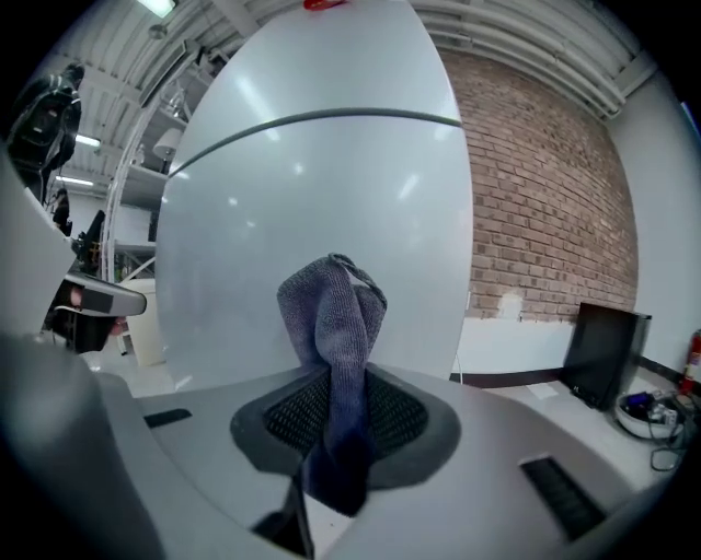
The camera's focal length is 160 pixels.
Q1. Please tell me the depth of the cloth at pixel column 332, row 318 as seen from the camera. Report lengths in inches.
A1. 3.8

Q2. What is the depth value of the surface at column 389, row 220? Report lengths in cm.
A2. 13.1

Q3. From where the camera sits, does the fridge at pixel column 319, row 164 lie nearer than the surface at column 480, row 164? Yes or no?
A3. Yes

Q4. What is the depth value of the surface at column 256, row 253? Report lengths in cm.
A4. 15.3

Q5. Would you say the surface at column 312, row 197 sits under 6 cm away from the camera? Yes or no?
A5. No

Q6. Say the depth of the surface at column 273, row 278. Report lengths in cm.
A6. 15.2

